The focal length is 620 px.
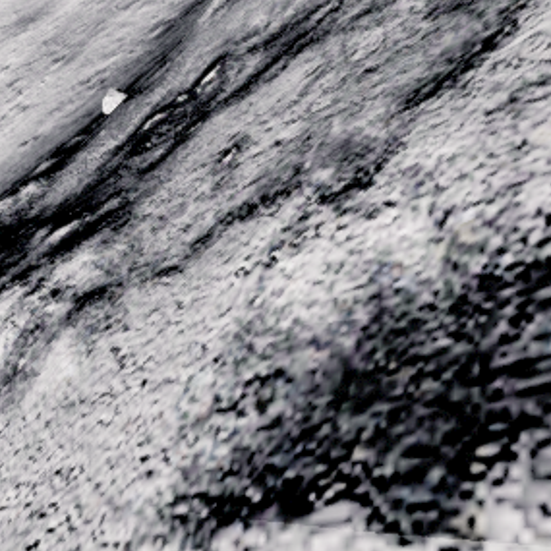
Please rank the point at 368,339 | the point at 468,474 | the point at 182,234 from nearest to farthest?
the point at 468,474 < the point at 368,339 < the point at 182,234

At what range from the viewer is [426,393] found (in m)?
1.44

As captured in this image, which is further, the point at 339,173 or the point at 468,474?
the point at 339,173

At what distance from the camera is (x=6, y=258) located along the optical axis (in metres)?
4.37

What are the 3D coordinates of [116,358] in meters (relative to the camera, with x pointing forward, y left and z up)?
(2.38, 0.62, -0.30)

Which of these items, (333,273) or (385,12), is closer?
(333,273)

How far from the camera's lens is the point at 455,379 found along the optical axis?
4.66 ft

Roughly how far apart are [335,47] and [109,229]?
1.58 meters

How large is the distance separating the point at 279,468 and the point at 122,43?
35496 millimetres

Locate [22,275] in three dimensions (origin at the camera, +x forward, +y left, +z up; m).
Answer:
(3.70, 1.57, 0.01)

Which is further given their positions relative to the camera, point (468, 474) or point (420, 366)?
point (420, 366)

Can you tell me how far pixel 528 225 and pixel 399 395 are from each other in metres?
0.50

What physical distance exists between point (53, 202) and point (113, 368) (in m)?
3.24

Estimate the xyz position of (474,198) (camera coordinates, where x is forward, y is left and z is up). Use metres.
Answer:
(1.71, -0.52, 0.22)

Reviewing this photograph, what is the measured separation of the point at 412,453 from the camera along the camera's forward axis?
136cm

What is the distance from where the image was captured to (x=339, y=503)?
139 cm

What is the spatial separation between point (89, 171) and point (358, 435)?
424cm

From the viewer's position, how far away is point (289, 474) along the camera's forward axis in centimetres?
154

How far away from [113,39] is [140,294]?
36.6 metres

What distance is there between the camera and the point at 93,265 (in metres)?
3.17

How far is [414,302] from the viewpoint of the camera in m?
1.67

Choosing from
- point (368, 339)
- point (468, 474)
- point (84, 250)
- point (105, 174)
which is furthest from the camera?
point (105, 174)

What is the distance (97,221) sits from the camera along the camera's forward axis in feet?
12.2
